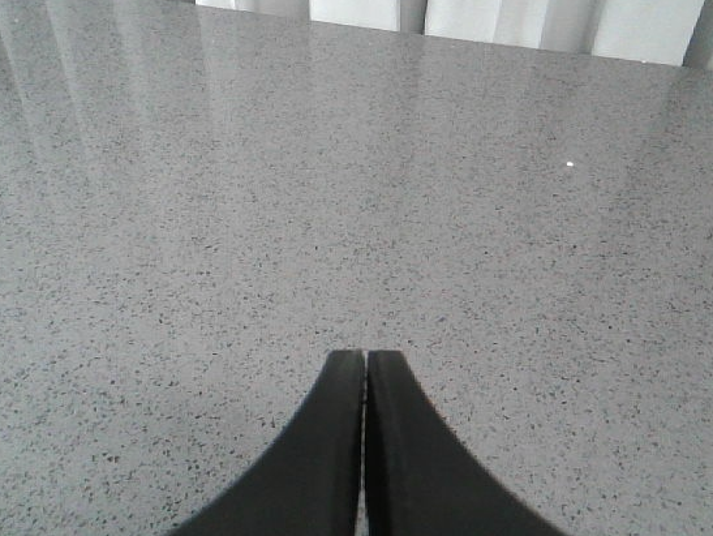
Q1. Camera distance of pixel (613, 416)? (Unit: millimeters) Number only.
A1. 373

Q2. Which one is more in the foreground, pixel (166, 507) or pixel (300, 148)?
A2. pixel (166, 507)

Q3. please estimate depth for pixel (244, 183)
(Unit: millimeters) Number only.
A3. 509

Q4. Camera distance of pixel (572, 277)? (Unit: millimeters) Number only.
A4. 451

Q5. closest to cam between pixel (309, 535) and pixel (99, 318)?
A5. pixel (309, 535)

